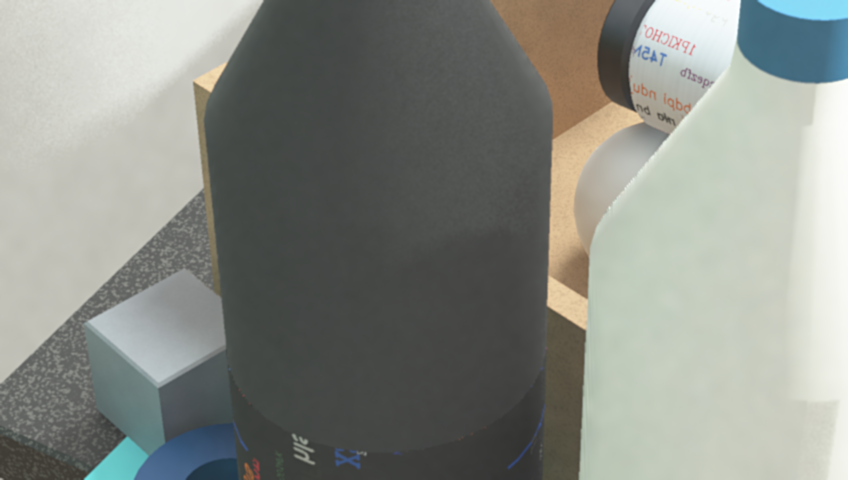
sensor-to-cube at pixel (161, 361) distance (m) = 0.75
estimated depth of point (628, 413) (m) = 0.49
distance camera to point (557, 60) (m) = 0.89
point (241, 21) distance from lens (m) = 1.42
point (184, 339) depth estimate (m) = 0.76
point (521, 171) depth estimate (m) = 0.53
